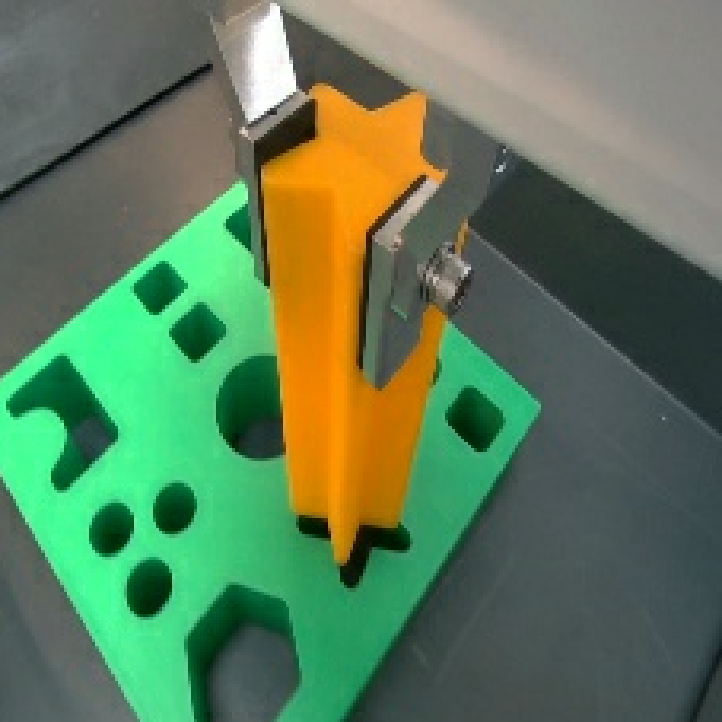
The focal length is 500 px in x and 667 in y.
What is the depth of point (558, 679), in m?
0.266
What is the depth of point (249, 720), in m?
0.255
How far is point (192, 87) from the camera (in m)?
0.487
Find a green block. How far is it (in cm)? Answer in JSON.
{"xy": [138, 475], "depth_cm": 25.9}
